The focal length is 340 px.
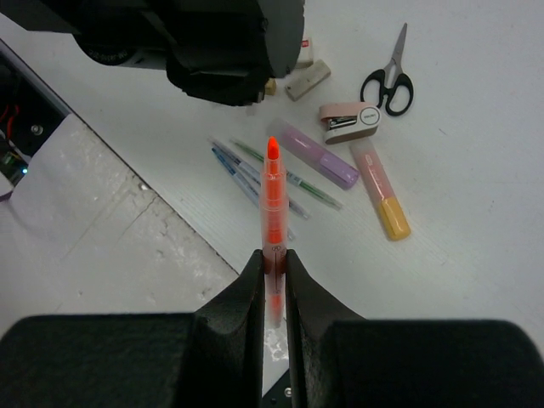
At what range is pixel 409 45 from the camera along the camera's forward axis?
0.390 m

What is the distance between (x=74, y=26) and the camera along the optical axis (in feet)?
0.467

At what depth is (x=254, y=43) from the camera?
5.74 inches

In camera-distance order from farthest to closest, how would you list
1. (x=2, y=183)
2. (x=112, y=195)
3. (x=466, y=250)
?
(x=2, y=183), (x=112, y=195), (x=466, y=250)

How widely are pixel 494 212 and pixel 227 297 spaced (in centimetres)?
36.0

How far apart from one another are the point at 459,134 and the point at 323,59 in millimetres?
179

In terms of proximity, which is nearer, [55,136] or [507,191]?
[507,191]

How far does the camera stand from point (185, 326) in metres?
0.034

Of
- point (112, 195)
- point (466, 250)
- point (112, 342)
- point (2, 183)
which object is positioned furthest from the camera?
point (2, 183)

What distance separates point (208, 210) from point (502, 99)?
1.165 feet

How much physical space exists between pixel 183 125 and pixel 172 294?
203mm

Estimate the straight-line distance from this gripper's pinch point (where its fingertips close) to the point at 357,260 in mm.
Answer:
236

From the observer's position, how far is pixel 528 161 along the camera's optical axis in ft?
1.170

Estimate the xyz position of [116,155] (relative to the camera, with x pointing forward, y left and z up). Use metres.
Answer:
(0.420, 0.205, 0.068)

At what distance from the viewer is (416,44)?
1.275 ft

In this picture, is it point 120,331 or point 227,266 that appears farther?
point 227,266

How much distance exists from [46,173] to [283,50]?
0.398 meters

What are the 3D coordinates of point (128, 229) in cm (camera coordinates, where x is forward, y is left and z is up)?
(39.7, 17.9, -2.5)

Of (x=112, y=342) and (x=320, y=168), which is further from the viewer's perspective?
(x=320, y=168)

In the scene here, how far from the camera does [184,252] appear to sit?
1.264 feet

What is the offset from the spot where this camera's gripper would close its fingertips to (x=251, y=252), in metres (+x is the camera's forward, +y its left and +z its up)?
(0.231, 0.030, -0.032)

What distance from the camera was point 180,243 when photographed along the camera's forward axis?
1.270 ft

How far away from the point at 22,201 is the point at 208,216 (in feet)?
0.823

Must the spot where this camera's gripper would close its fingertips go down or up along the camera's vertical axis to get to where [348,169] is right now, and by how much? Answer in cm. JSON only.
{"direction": "up", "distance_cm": 6.1}

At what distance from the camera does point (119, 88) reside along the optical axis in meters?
0.431

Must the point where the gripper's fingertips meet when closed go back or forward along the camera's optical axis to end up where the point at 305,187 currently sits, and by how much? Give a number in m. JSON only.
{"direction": "forward", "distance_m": 0.231}

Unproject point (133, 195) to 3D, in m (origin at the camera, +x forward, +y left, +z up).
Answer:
(0.402, 0.176, 0.016)
